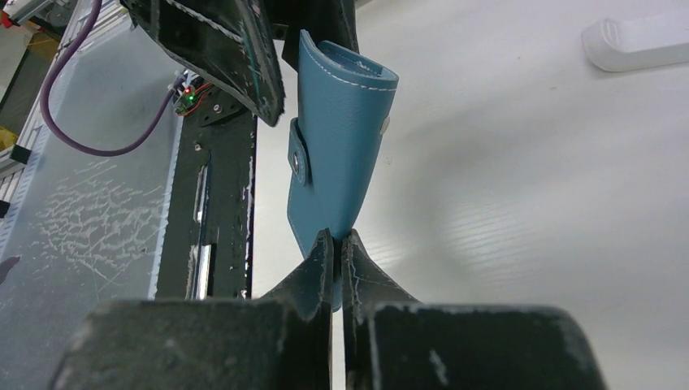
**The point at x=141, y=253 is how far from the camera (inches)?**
15.5 in

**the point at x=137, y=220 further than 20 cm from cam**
Yep

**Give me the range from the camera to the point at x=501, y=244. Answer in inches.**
9.5 in

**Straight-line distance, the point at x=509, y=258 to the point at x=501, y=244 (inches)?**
0.4 in

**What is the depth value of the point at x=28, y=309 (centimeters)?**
44.3 cm

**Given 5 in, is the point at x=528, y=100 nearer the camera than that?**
Nope

